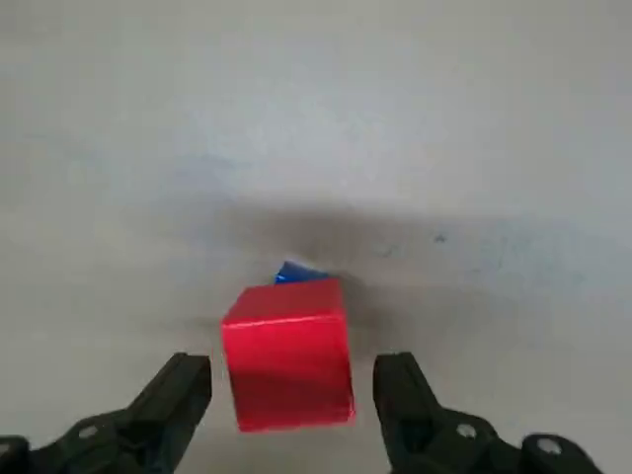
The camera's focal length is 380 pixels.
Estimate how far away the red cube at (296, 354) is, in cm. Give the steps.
True span ≈ 4.7 cm
Edge pixels: (227, 362), (348, 349)
Apparent span = √((348 − 227)² + (362 − 349)²) = 122 px
Distance = focal length × true span ÷ apparent span = 380 × 4.7 ÷ 122 = 14.6 cm
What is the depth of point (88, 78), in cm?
23.7
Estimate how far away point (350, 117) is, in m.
0.239
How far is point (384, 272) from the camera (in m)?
0.253
